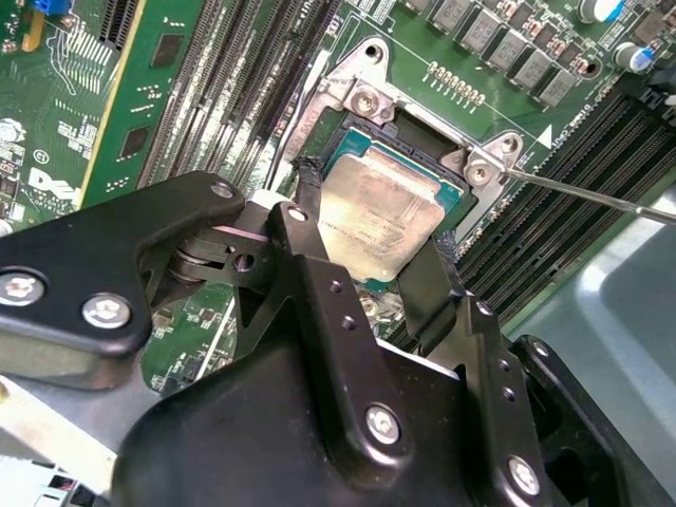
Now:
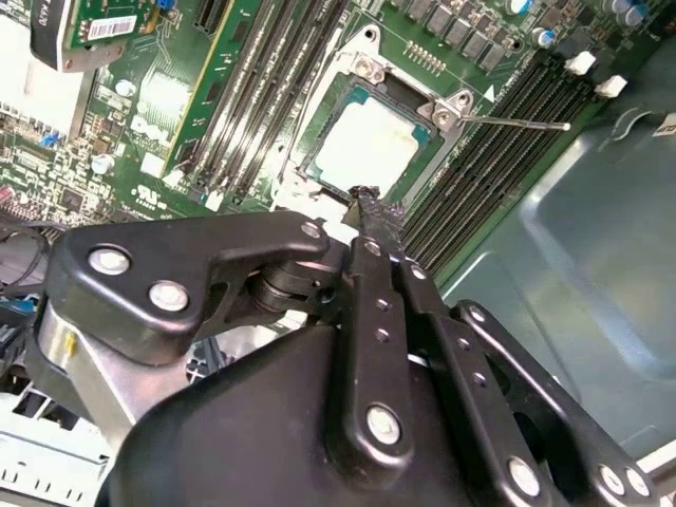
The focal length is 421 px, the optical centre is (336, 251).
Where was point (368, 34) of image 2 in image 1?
[370, 52]
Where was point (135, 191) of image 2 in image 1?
hidden
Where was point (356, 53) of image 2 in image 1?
[353, 80]
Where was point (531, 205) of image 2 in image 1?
[593, 282]
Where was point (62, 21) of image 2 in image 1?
out of view
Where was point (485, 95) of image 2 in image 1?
[539, 139]
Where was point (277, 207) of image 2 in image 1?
hidden
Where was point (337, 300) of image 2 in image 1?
on the gripper
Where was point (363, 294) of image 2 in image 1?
on the gripper
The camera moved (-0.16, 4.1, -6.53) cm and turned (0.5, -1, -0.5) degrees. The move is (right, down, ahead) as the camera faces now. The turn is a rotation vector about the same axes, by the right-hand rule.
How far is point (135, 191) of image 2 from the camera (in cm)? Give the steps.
In image 1: hidden, so can't triangulate
Estimated depth ≈ 23.9 cm
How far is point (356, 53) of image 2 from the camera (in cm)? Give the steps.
In image 1: (353, 80)
Lens distortion: small
Corrected for the turn = (353, 80) rotated by (-0.5, 1, 0.5) degrees = (362, 84)
Shift in y = 84 - 53 = 31 px
Pixels from centre = 84 - 251 = -167 px
Depth = (focal length · move down - pixels from centre · move ahead) / shift = (421 · 4.1 - (-167) · (-6.53)) / 31 = (1726.1 - 1090.51) / 31 = 635.59 / 31 = 20.5 cm
